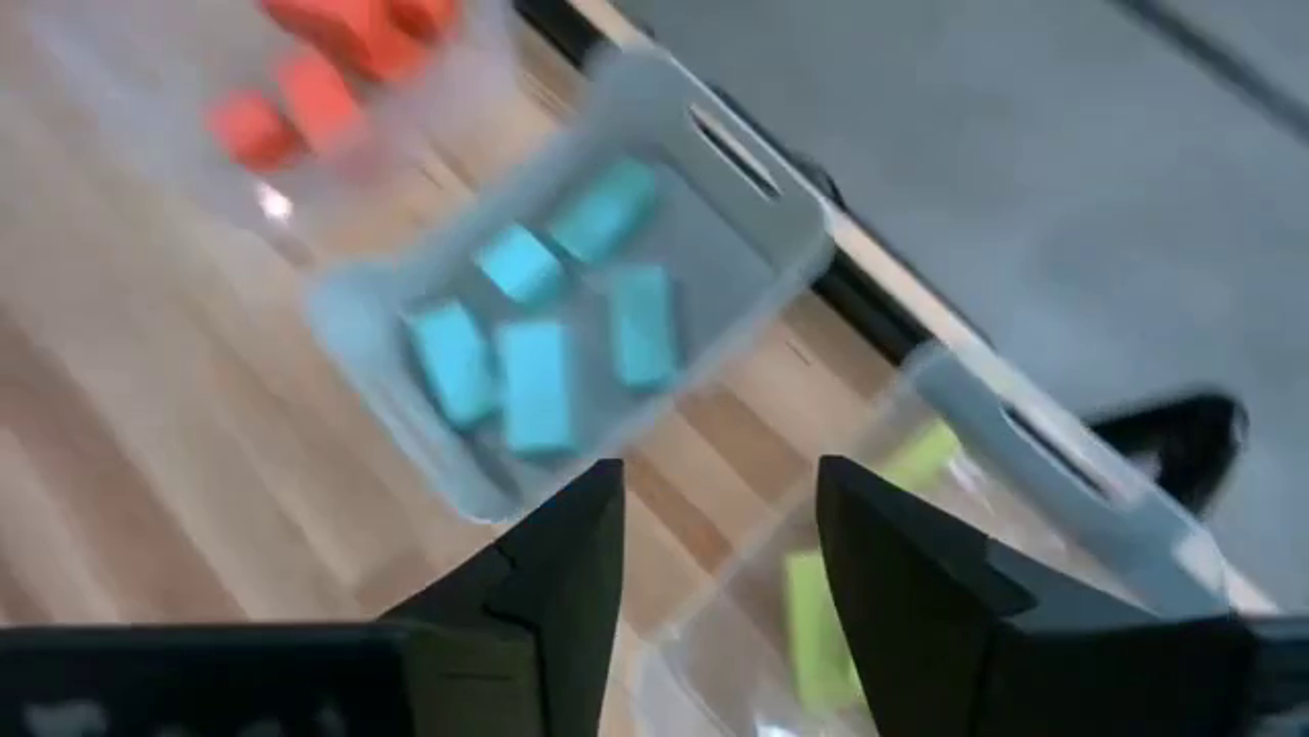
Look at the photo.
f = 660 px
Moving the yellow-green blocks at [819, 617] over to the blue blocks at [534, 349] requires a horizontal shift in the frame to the left.
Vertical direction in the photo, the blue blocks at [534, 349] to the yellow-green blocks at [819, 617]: down.
